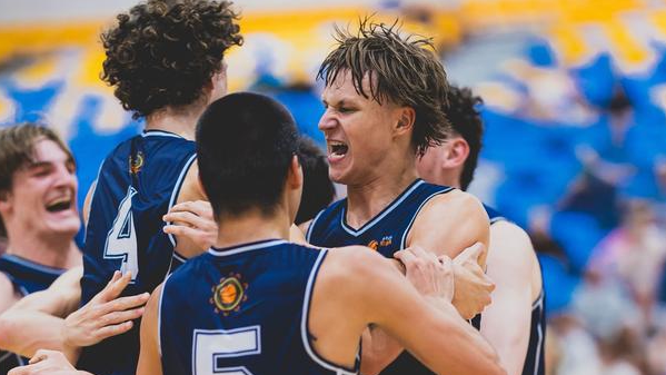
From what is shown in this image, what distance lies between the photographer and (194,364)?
122 inches

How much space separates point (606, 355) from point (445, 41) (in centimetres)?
782

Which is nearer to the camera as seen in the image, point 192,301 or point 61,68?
point 192,301

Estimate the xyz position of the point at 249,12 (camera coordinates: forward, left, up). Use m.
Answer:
(18.47, 1.43, 3.00)

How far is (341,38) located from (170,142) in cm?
77

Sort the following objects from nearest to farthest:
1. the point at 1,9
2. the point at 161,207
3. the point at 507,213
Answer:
1. the point at 161,207
2. the point at 507,213
3. the point at 1,9

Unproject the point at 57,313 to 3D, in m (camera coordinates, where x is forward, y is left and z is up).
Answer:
(4.36, 1.12, -0.51)

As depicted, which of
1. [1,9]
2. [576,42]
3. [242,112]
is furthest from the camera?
[1,9]

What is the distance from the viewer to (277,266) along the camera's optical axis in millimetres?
3050

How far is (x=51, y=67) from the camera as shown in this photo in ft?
58.5

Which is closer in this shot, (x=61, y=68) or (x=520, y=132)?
(x=520, y=132)

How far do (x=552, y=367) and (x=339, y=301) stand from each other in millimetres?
6513

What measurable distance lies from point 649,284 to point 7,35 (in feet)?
43.2

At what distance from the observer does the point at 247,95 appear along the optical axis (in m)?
3.14

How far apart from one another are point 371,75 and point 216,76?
23.1 inches

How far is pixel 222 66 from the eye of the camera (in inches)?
158

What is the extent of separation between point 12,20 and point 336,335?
1776 centimetres

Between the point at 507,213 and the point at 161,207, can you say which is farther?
the point at 507,213

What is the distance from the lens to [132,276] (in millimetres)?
3835

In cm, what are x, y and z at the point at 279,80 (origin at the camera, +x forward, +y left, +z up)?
(1405, 70, 139)

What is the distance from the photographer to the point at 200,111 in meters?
3.98

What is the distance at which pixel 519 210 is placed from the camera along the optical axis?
37.9ft

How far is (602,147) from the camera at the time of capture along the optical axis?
12.9 meters
